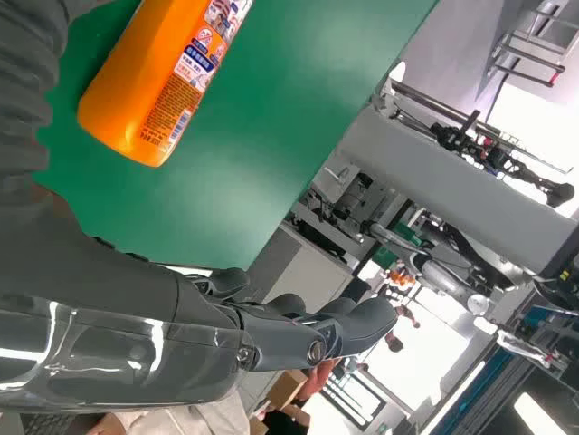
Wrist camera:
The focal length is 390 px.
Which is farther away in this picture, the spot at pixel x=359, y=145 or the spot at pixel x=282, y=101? the spot at pixel x=359, y=145
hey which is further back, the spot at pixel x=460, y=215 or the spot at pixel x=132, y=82 the spot at pixel x=460, y=215
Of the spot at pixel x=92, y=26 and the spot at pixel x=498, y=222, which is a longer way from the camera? the spot at pixel x=498, y=222
